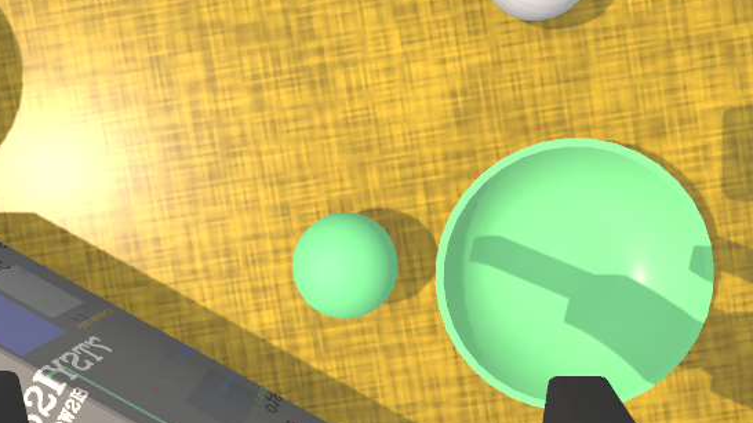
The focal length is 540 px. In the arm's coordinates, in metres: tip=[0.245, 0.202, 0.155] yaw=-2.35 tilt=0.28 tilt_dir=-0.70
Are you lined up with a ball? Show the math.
Ball: at (345, 265)
Spot straight below the gripper: (335, 260)
Offset right in the picture ≈ 0.004 m
Offset up in the picture ≈ -0.002 m
Picture right, in the arm's axes = (cos(yaw), sin(yaw)) = (cos(-2.35), sin(-2.35)) = (-0.703, -0.711)
Picture up, in the arm's axes = (-sin(yaw), cos(yaw)) = (0.711, -0.703)
Move = offset right × picture right + offset up × picture up = 0.004 × (-0.703, -0.711) + (-0.002) × (0.711, -0.703) = (-0.004, -0.001) m
New position = tip + move = (0.245, 0.202) + (-0.004, -0.001) = (0.241, 0.201) m
Distance to move = √((-0.004)² + (-0.001)²) = 0.004 m
Lined up (within 0.02 m)? 0.004 < 0.02, so yes
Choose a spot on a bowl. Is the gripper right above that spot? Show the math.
Bowl: at (574, 270)
Spot straight below the gripper: (335, 260)
Offset right in the picture ≈ 0.095 m
Offset up in the picture ≈ -0.010 m
Picture right, in the arm's axes = (cos(yaw), sin(yaw)) = (cos(-2.35), sin(-2.35)) = (-0.703, -0.711)
Picture up, in the arm's axes = (-sin(yaw), cos(yaw)) = (0.711, -0.703)
Move = offset right × picture right + offset up × picture up = 0.095 × (-0.703, -0.711) + (-0.010) × (0.711, -0.703) = (-0.074, -0.061) m
New position = tip + move = (0.245, 0.202) + (-0.074, -0.061) = (0.171, 0.141) m
Distance to move = √((-0.074)² + (-0.061)²) = 0.096 m
Lined up (within 0.02 m)? 0.096 ≥ 0.02, so no
